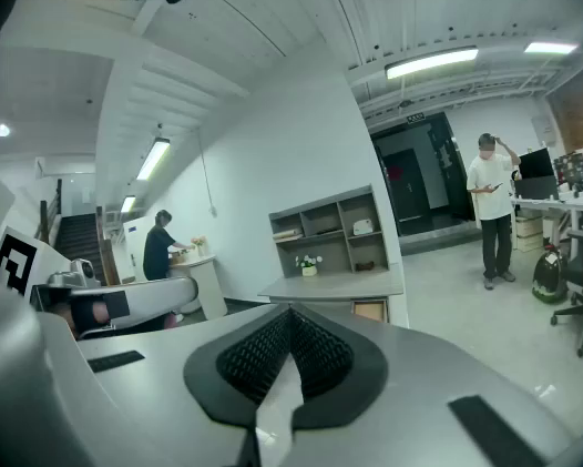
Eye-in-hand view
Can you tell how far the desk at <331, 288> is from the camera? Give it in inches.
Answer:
41.6 in
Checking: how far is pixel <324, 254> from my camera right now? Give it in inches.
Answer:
55.5 in
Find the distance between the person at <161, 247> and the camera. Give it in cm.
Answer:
176.4 cm
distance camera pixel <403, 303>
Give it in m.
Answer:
1.167 m
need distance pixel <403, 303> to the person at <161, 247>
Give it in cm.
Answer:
260.1 cm
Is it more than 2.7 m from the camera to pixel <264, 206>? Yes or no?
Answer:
no
